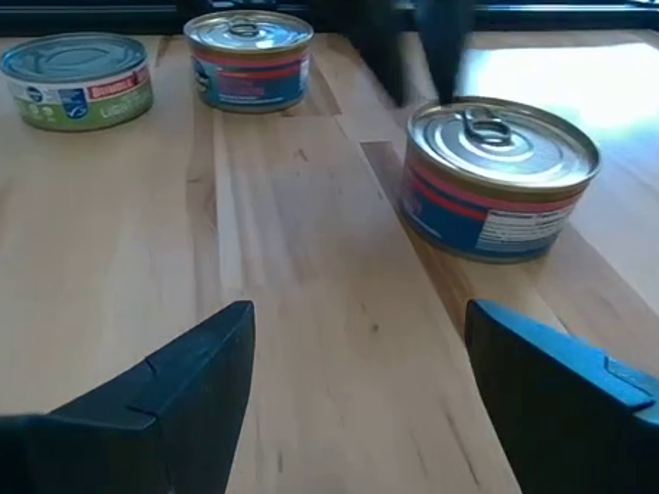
Q: The green label at (x=89, y=115): how far in front of the fingers, along the direction the hand points?
A: The green label at (x=89, y=115): 193 millimeters.
Q: alignment move for the green label at (x=89, y=115)?
A: Shift 153 millimeters to the left and 28 millimeters up.
